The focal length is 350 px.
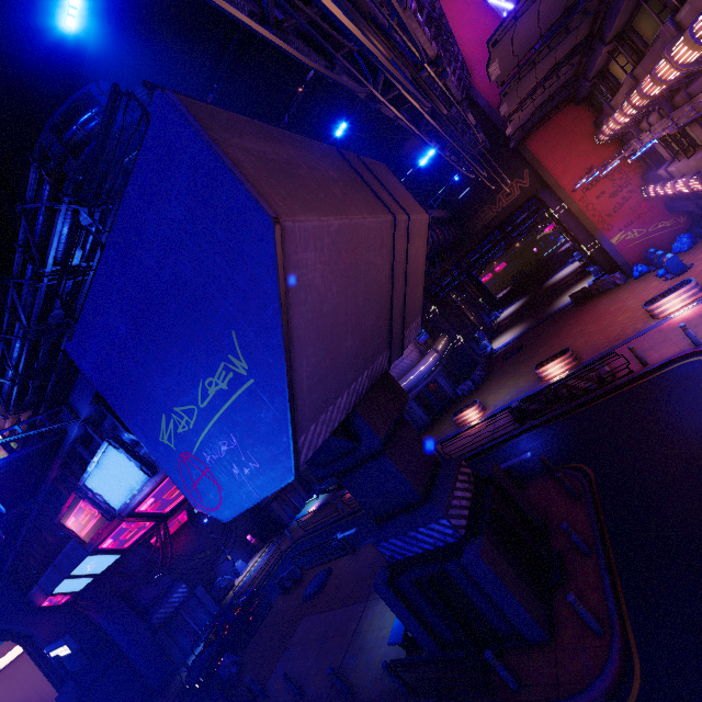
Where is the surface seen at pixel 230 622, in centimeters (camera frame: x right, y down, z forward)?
(-728, 1645, 2127)

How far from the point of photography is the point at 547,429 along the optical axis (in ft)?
55.5

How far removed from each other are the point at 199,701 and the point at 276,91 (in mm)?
30252

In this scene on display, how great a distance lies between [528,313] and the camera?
3809cm

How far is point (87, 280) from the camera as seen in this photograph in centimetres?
1955

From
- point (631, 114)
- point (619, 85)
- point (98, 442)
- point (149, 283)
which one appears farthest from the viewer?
point (619, 85)

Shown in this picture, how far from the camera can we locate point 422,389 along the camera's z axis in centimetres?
3014

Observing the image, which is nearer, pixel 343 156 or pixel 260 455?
pixel 260 455

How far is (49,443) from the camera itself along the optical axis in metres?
11.0

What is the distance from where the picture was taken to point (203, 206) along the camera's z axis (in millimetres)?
5773

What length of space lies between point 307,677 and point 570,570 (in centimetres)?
1113

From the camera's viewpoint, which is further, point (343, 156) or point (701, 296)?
point (701, 296)

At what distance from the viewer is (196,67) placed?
37.8 ft

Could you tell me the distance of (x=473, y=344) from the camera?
38.0 meters

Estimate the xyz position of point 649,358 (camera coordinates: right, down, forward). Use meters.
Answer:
(13.24, 0.32, 15.55)

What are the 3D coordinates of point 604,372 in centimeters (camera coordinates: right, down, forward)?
(1178, 99, 1628)

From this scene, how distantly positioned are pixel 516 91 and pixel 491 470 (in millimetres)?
15419

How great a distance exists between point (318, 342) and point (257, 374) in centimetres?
143

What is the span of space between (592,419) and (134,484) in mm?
17434

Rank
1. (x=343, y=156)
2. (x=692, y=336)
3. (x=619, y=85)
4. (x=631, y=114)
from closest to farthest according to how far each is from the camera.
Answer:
(x=343, y=156) < (x=692, y=336) < (x=631, y=114) < (x=619, y=85)

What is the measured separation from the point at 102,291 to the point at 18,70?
62730 mm

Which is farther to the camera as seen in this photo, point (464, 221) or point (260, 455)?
point (464, 221)

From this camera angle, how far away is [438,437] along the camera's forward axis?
2589 centimetres
